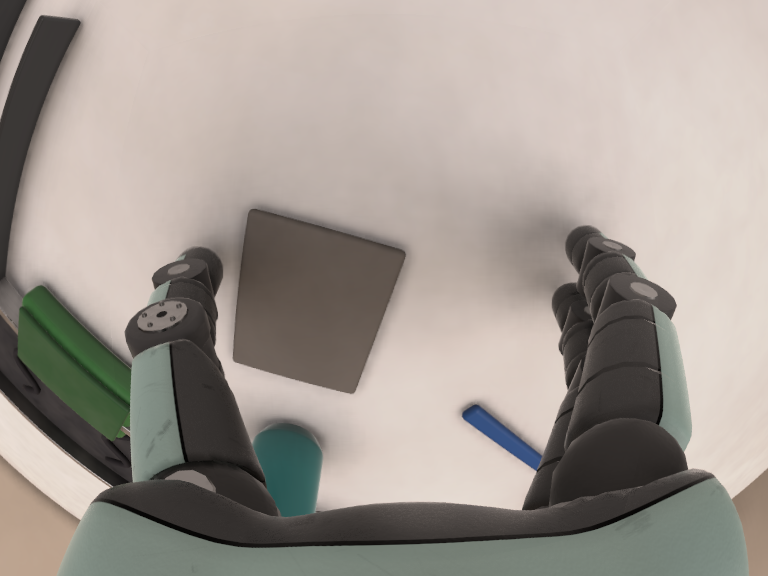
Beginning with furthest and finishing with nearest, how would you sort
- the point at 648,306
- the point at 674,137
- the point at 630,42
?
1. the point at 674,137
2. the point at 630,42
3. the point at 648,306

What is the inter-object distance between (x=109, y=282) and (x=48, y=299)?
0.236 feet

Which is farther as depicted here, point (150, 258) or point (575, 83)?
point (150, 258)

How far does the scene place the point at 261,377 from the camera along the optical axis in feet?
0.695

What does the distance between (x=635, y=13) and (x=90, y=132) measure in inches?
11.85

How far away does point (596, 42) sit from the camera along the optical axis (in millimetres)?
117

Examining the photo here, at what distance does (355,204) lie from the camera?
160 mm

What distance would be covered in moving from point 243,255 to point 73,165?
13.2cm

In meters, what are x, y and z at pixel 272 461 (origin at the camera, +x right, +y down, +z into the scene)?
(-0.071, 0.110, 0.195)

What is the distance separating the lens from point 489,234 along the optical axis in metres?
0.166

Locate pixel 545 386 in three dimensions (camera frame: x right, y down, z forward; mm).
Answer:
(111, 68, 216)

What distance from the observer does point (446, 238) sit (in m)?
0.167

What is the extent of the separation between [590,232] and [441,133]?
0.260 ft

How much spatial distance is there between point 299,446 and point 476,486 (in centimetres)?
17.3

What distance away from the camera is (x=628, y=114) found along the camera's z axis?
0.132 metres

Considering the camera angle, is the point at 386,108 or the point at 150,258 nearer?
the point at 386,108

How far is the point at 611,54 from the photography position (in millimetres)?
119

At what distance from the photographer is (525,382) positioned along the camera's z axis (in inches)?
8.41

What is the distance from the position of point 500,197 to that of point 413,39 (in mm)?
84

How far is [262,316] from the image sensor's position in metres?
0.182

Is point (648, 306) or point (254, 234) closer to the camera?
point (648, 306)

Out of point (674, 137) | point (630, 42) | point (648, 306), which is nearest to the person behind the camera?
point (648, 306)

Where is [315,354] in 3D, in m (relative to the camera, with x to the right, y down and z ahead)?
(-0.039, 0.038, 0.194)
